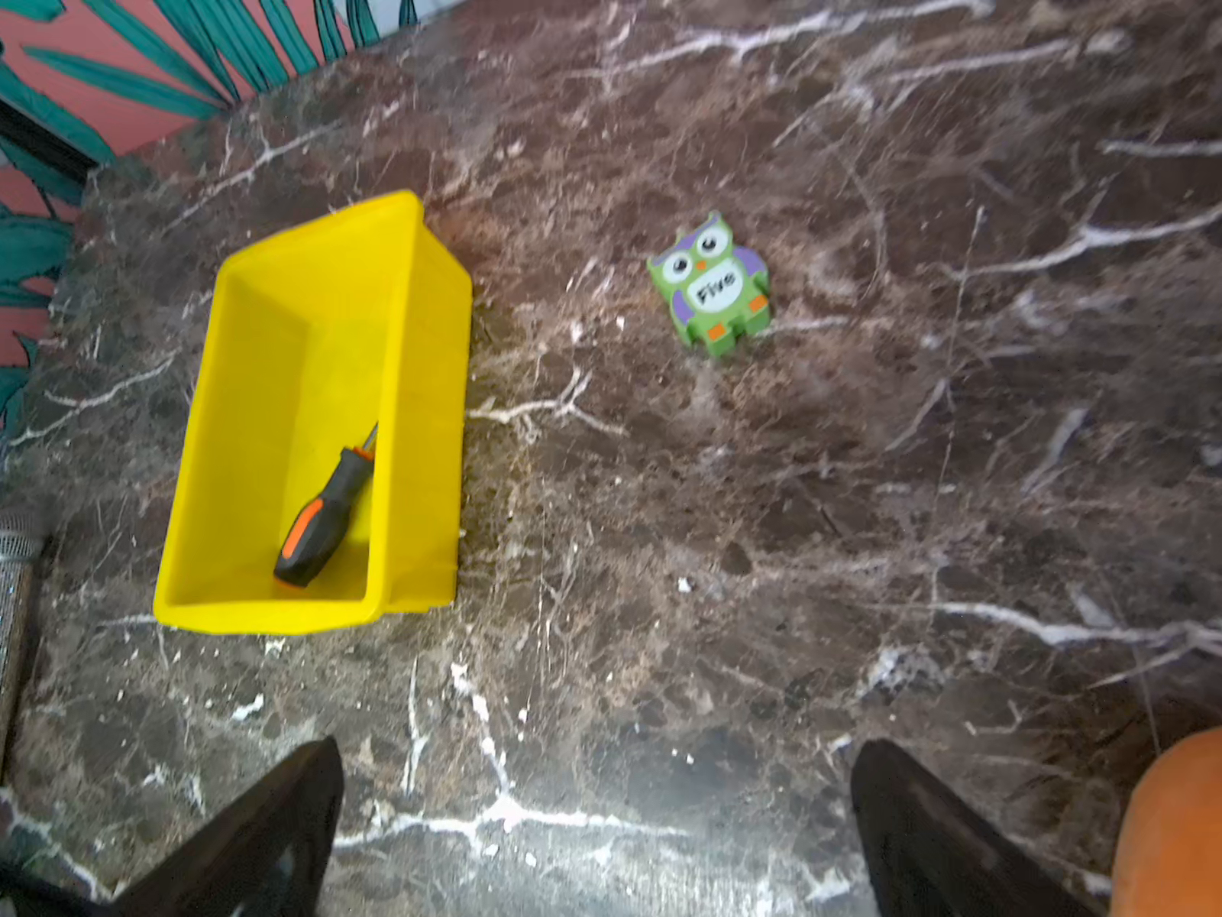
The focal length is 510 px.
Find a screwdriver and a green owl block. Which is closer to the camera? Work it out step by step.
Screwdriver: at (321, 523), depth ≈ 33.6 cm
Green owl block: at (708, 275), depth ≈ 28.8 cm
Compare the depths: 28.8 < 33.6
Answer: green owl block
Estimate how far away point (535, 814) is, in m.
0.274
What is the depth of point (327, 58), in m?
0.553
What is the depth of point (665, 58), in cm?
35.6
